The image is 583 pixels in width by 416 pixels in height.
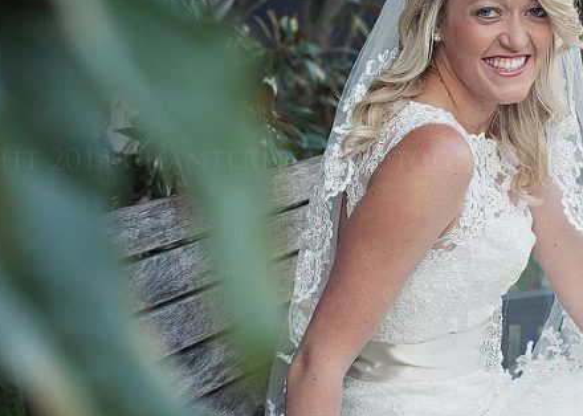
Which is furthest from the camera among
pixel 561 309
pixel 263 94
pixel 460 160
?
pixel 561 309

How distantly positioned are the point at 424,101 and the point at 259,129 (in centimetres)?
202

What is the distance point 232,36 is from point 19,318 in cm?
13

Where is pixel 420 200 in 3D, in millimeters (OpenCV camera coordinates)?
(196, -11, 2178)

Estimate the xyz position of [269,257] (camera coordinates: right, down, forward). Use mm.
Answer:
(-6, 13, 371)

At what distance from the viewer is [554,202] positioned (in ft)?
8.30

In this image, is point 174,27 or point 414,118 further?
point 414,118

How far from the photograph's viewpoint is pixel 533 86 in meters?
2.53

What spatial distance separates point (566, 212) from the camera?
8.25 ft

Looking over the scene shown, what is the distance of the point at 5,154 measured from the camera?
0.33 m

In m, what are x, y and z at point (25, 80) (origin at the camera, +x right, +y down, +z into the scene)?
(-0.06, -0.03, 0.34)

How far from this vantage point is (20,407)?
13.5ft

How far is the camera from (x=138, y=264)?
6.18ft

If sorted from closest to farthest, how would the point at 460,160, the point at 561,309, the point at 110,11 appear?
the point at 110,11 < the point at 460,160 < the point at 561,309

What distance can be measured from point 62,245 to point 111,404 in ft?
0.13

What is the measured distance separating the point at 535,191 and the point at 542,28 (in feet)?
1.07

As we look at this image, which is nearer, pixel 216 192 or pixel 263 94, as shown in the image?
pixel 216 192

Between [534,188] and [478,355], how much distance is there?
308 millimetres

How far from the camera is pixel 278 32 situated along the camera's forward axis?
159 inches

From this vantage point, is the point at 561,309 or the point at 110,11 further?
the point at 561,309

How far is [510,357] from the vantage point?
10.5 ft

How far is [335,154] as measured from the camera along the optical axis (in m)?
2.31

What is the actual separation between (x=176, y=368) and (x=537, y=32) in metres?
0.83
